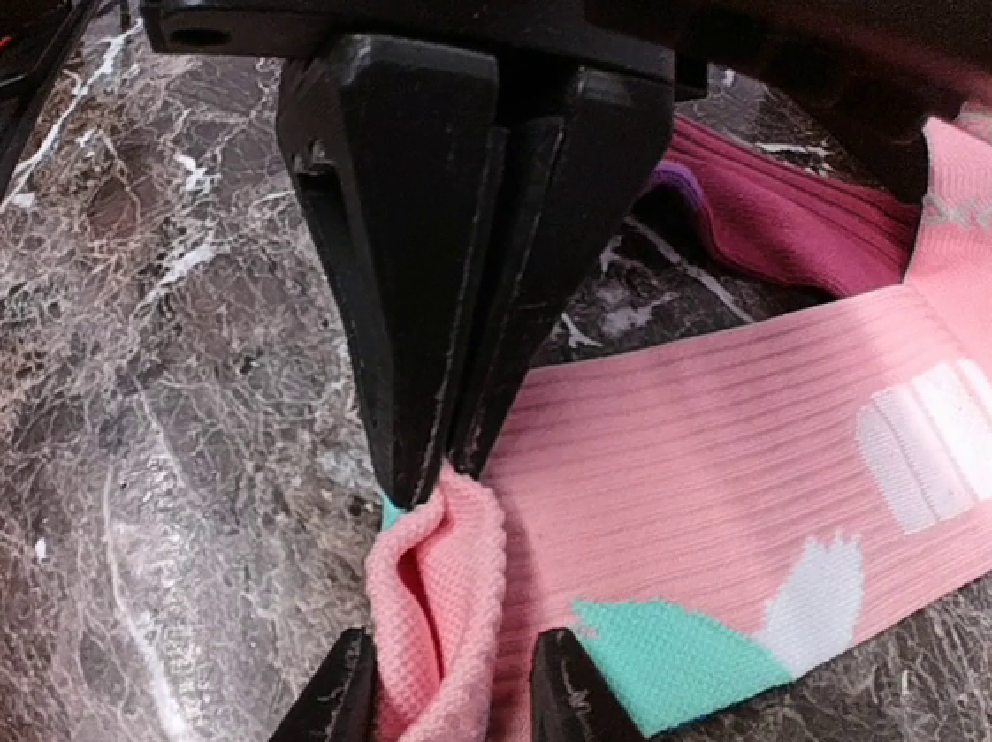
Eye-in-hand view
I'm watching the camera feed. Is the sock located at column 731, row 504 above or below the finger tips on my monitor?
above
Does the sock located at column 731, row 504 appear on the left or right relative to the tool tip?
right
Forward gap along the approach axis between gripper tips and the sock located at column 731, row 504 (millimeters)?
31
